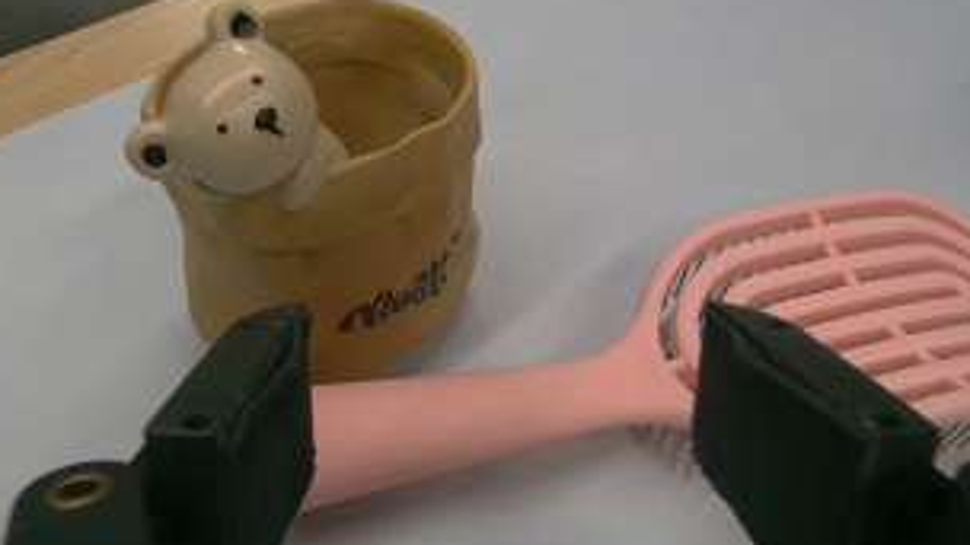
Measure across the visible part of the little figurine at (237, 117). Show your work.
True span ≈ 3.3 cm
Edge pixels: (175, 77), (328, 176)
Span in pixels = √((328 − 175)² + (176 − 77)²) = 182 px
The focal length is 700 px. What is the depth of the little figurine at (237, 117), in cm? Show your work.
Distance = focal length × true span ÷ span in pixels = 700 × 3.3 ÷ 182 = 12.7 cm
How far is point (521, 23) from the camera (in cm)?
31.8
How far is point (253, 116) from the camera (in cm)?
11.9
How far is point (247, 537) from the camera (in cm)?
7.4
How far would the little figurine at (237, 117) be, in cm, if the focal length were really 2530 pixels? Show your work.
Distance = focal length × true span ÷ span in pixels = 2530 × 3.3 ÷ 182 = 45.9 cm
